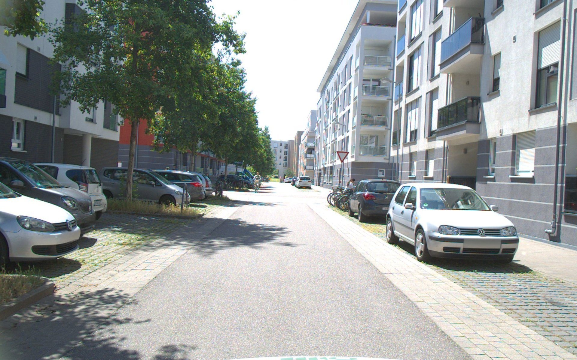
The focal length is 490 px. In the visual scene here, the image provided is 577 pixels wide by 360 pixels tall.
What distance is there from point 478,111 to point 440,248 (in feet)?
36.6

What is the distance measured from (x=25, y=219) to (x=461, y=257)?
7.53 m

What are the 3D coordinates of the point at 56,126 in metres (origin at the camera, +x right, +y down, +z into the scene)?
(-11.08, -2.27, 22.68)

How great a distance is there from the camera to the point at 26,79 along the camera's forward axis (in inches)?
781

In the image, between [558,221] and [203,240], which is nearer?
[203,240]

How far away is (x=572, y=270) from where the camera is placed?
8373 millimetres

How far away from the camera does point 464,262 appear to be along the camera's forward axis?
8873mm

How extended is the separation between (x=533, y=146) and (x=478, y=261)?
24.0 ft

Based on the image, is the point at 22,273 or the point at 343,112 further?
the point at 343,112

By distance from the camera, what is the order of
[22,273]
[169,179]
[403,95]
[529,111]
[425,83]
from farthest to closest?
[403,95] → [425,83] → [169,179] → [529,111] → [22,273]

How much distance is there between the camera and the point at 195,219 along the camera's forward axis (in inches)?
640

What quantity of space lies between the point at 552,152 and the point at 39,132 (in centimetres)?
1996

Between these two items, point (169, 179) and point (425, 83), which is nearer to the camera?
point (169, 179)

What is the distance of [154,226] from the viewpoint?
44.5 feet

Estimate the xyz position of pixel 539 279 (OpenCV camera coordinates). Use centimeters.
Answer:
(384, 152, 755)

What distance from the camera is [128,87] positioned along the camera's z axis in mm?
15998

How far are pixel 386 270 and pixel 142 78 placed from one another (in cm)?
1307

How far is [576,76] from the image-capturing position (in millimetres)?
12526

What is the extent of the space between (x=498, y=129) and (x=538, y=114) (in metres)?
2.57

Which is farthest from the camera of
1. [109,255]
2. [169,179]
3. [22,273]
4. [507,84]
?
[169,179]

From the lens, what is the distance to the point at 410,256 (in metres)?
9.50

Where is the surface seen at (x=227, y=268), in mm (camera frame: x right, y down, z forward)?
(-1052, 1406, 7772)

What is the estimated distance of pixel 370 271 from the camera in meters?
7.68
